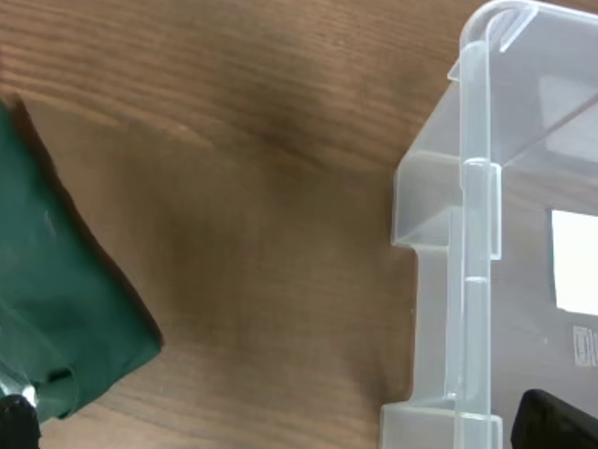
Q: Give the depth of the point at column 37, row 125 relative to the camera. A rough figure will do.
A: roughly 0.31 m
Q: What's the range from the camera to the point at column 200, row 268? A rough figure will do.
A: roughly 0.31 m
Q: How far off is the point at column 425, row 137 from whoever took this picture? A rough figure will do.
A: roughly 0.30 m
